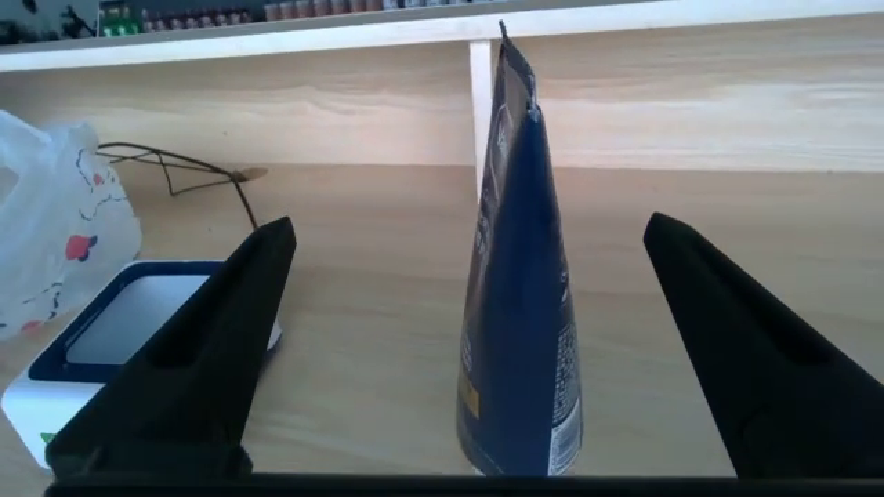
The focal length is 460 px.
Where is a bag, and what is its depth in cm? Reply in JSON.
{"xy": [69, 221], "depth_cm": 39.2}
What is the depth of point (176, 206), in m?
0.568
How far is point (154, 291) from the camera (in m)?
0.283
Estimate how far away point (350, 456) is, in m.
0.250
